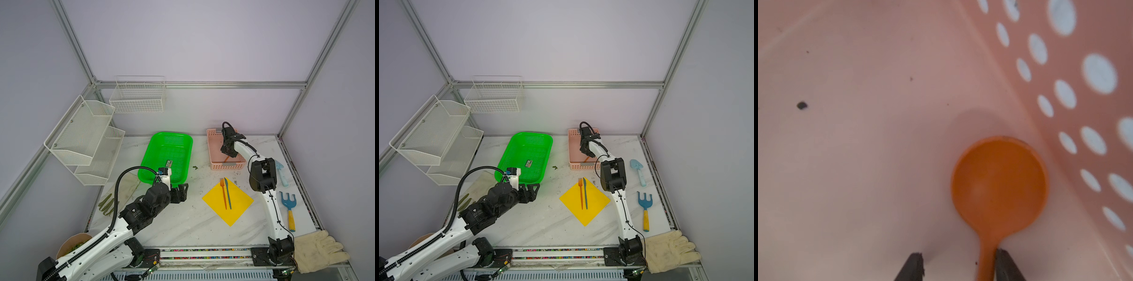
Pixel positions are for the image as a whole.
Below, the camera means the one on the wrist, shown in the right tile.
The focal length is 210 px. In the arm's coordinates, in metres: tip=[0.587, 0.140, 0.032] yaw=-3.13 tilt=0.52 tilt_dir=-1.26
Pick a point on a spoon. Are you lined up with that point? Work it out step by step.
Spoon: pixel (998, 183)
Going straight down, the gripper lands at: (955, 259)
Error right in the picture ≈ 0.020 m
Error up in the picture ≈ 0.035 m
Picture right, in the arm's axes = (cos(yaw), sin(yaw)) = (cos(-3.13), sin(-3.13)) = (-1.000, -0.012)
Picture up, in the arm's axes = (-sin(yaw), cos(yaw)) = (0.012, -1.000)
Move = error right · picture right + error up · picture up = 0.020 · (-1.000, -0.012) + 0.035 · (0.012, -1.000) = (-0.020, -0.035) m
Goal = tip + move = (0.587, 0.140) + (-0.020, -0.035) = (0.567, 0.105) m
Distance to move = √((-0.020)² + (-0.035)²) = 0.040 m
Lined up (within 0.02 m)? 0.040 ≥ 0.02, so no
